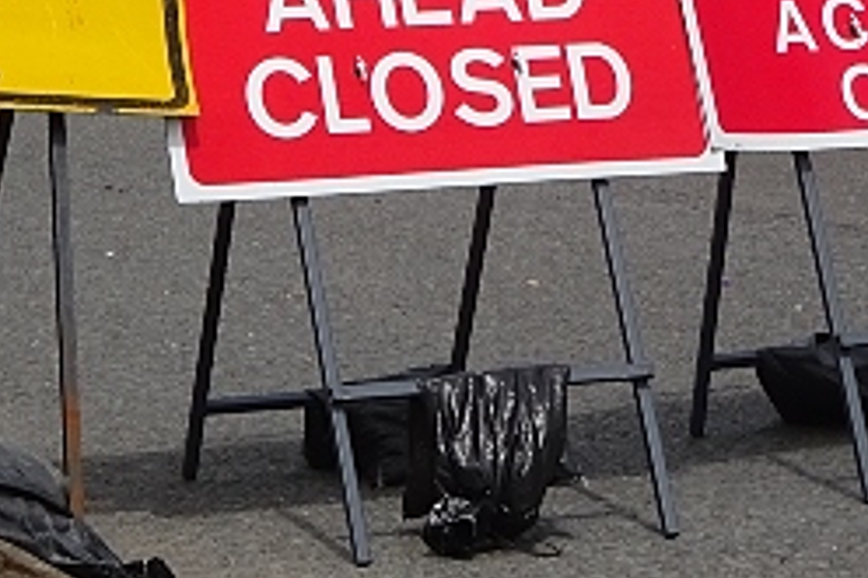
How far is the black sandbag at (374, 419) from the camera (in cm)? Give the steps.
Opposite edges: (307, 467), (449, 368)
Real size ≈ 39.2 cm
Apparent size = sqrt((449 - 307)^2 + (467 - 368)^2) = 173 px
Focal length ≈ 3240 px
Depth = focal length * real size / apparent size = 3240 * 39.2 / 173 = 734.2 cm
